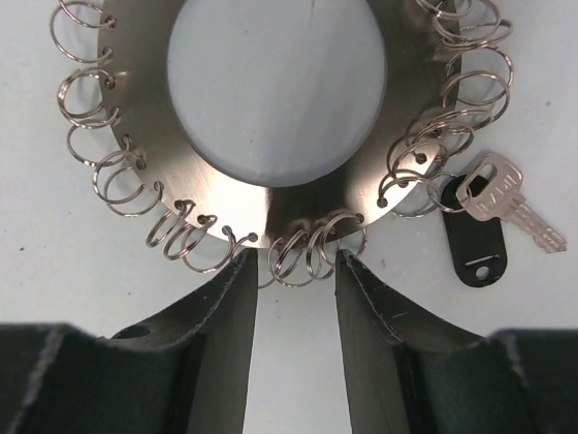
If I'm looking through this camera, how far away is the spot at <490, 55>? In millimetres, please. 147
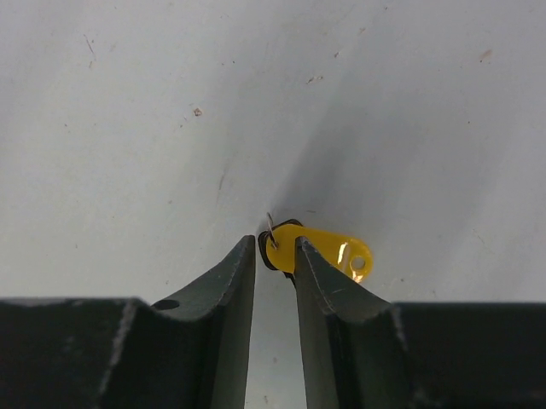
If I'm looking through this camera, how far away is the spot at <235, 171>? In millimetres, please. 167
